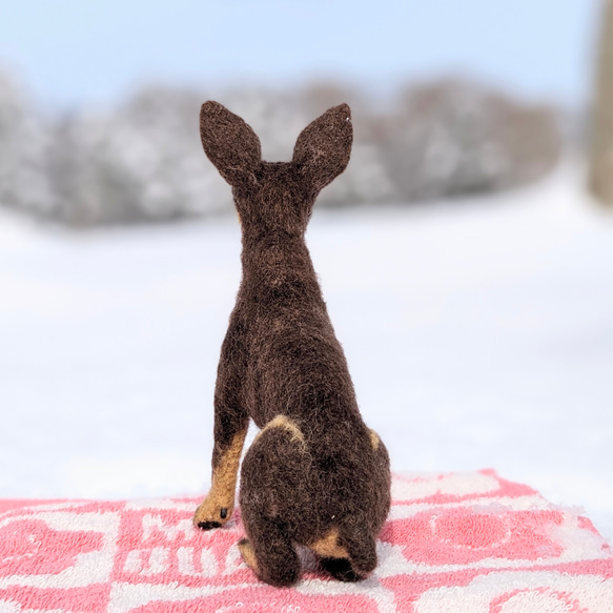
the spot at pixel <156, 460> camera distance = 21 inches
range to the spot at pixel <298, 438> = 14 inches
distance between the spot at pixel <298, 438> and the felted wool dog figurine seen at <290, 370> = 1 inch
nearer of the spot at pixel <476, 451> and the felted wool dog figurine seen at <290, 370> = the felted wool dog figurine seen at <290, 370>
the spot at pixel <228, 512> depth (from camera) = 17 inches
Distance (the spot at pixel <156, 460>, the spot at pixel <476, 451>) = 5 inches
